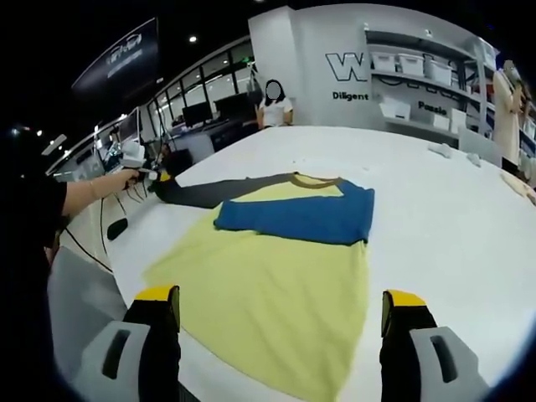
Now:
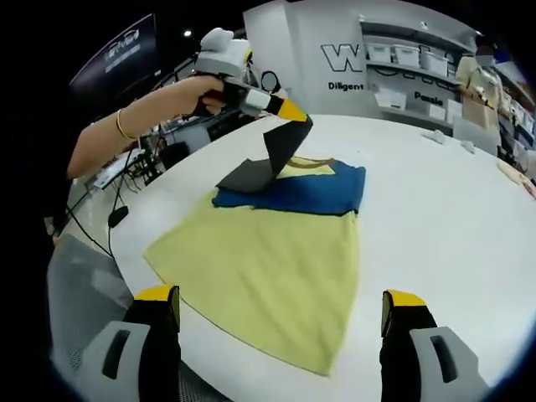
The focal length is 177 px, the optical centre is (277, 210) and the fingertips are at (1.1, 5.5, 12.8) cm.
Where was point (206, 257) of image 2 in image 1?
[208, 286]
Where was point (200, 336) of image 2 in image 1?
[201, 365]
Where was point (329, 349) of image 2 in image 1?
[334, 384]
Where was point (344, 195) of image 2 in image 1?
[353, 221]
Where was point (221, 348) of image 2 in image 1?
[224, 379]
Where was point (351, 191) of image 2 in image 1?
[360, 216]
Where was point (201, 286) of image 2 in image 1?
[202, 315]
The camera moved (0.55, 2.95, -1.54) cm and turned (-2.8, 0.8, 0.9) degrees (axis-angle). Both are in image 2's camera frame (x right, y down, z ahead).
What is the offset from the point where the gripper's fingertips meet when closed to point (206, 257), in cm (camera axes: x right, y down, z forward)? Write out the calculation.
In image 1: (208, 286)
Lens distortion: too large to triangulate
Estimated depth: about 25.4 cm
Right of the camera: about -11.1 cm
Down from the camera: about 7.4 cm
Offset = (right, down, depth) - fingertips = (-11.1, 7.4, 25.4) - (1.1, 5.5, 12.8) = (-12.2, 1.9, 12.6) cm
Between the fingers? no
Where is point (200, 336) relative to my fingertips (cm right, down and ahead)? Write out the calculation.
In image 1: (201, 365)
Lens distortion: too large to triangulate
Estimated depth: about 15.8 cm
Right of the camera: about -9.3 cm
Down from the camera: about 15.1 cm
Offset = (right, down, depth) - fingertips = (-9.3, 15.1, 15.8) - (1.1, 5.5, 12.8) = (-10.4, 9.6, 3.0) cm
Between the fingers? no
